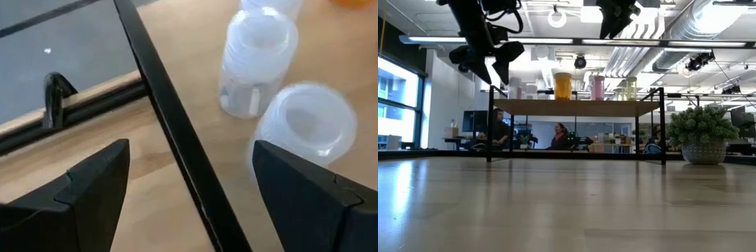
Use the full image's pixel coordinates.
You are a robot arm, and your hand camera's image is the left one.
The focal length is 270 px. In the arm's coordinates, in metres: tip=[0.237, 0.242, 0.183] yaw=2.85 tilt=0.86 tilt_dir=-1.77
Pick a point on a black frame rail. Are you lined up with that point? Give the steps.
Black frame rail: at (170, 121)
Going straight down, the gripper lands at: (198, 163)
Gap right in the picture ≈ -0.013 m
Gap up in the picture ≈ 0.022 m
Picture right, in the arm's axes = (cos(yaw), sin(yaw)) = (cos(2.85), sin(2.85)) = (-0.958, 0.287)
Picture up, in the arm's axes = (-sin(yaw), cos(yaw)) = (-0.287, -0.958)
Move = gap right × picture right + gap up × picture up = -0.013 × (-0.958, 0.287) + 0.022 × (-0.287, -0.958) = (0.006, -0.025) m
Goal = tip + move = (0.237, 0.242) + (0.006, -0.025) = (0.243, 0.217) m
Distance to move = √(0.006² + (-0.025)²) = 0.026 m
Lined up (within 0.02 m)? 0.026 ≥ 0.02, so no
